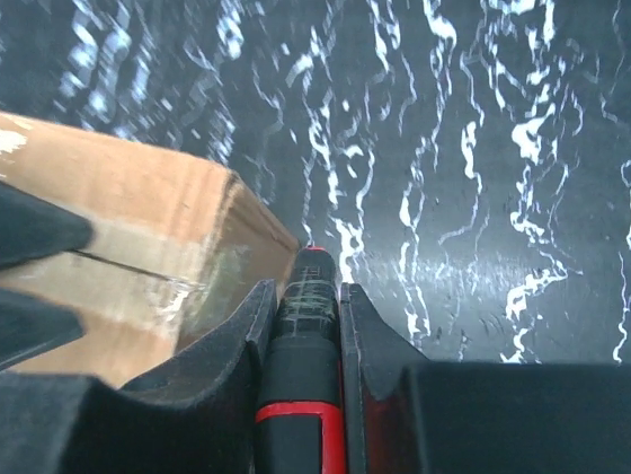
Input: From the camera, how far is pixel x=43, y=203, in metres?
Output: Looks like 0.259 metres.
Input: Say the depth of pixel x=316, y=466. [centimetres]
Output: Pixel x=316, y=466 sits about 8.7 centimetres away.
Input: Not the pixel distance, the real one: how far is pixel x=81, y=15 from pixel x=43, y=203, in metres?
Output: Around 0.394 metres.
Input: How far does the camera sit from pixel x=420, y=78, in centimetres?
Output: The depth is 46.9 centimetres.
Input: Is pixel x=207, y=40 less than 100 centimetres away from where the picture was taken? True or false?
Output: true
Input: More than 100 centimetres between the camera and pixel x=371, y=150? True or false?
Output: false
